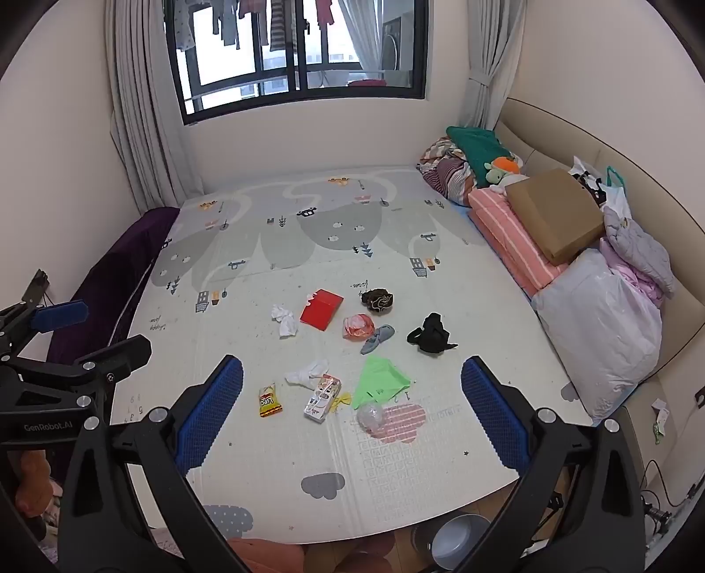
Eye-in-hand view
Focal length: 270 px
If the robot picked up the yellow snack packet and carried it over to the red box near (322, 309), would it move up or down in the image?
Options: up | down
up
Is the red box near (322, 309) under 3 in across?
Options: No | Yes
No
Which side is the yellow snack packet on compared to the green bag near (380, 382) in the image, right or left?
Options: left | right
left
